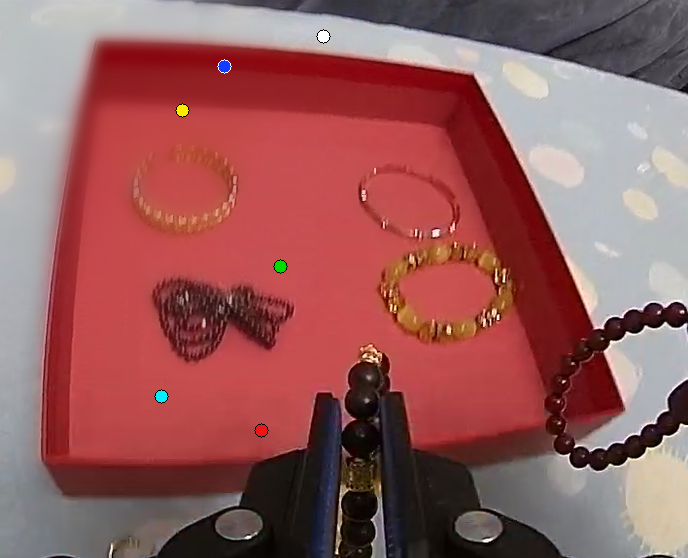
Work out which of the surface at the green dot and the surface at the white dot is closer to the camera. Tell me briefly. I'd say the surface at the green dot.
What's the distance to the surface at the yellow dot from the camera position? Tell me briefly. I'd estimate 35.2 centimeters.
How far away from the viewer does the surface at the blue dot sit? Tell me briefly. 33.8 centimeters or so.
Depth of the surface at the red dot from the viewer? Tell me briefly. 25.5 centimeters.
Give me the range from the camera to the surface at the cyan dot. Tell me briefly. About 25.0 centimeters.
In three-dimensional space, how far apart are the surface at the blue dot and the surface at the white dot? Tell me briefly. About 13.6 centimeters.
